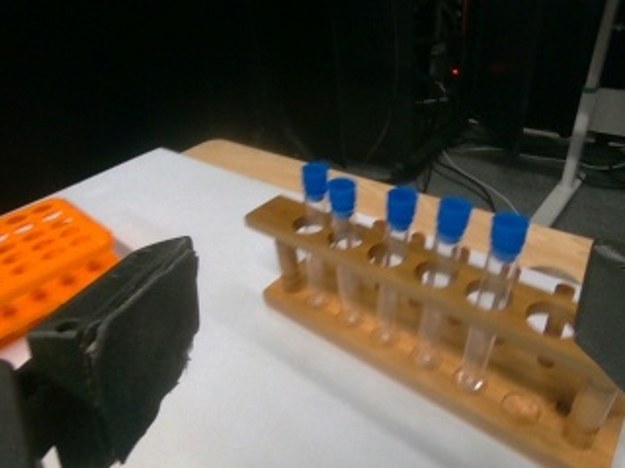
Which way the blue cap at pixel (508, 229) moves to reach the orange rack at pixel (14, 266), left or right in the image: left.
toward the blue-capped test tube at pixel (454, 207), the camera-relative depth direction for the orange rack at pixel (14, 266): closer
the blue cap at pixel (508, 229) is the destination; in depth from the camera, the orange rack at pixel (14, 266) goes closer
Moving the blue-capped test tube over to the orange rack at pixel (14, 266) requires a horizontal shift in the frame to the left.
